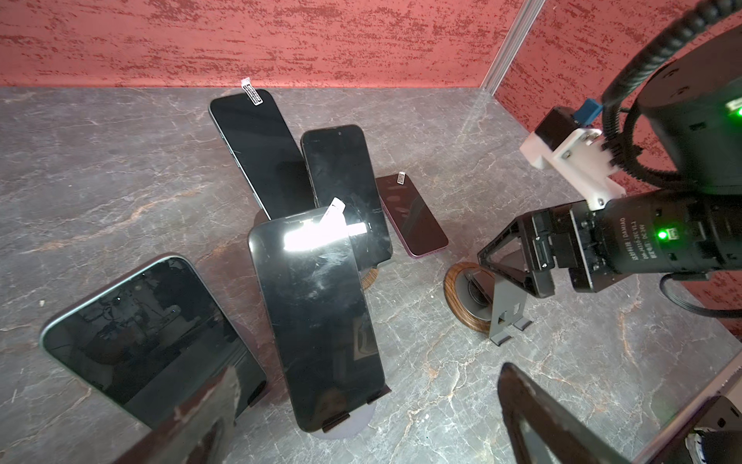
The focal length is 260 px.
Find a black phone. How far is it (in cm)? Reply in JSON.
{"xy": [256, 134], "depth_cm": 28.4}
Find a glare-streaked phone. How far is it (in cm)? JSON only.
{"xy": [148, 337], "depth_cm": 15.9}
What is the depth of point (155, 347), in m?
0.163
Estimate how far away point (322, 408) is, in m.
0.192
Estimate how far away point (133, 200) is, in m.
0.334
